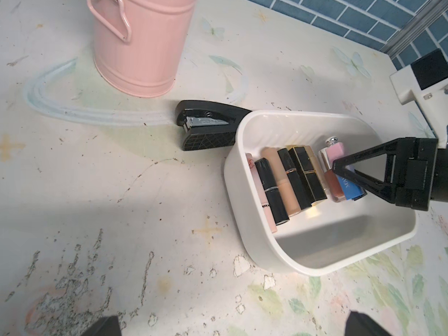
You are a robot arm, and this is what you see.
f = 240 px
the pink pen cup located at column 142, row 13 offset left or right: 7 centimetres to the left
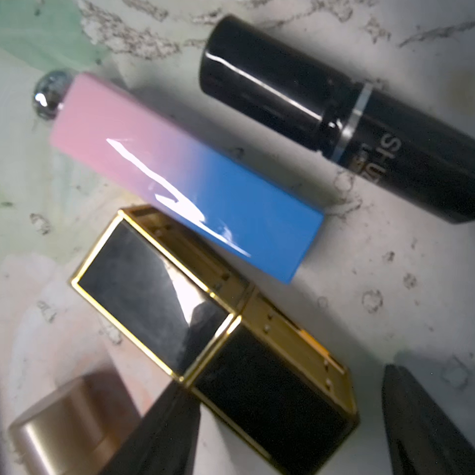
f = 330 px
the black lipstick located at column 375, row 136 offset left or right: 2 centimetres to the right
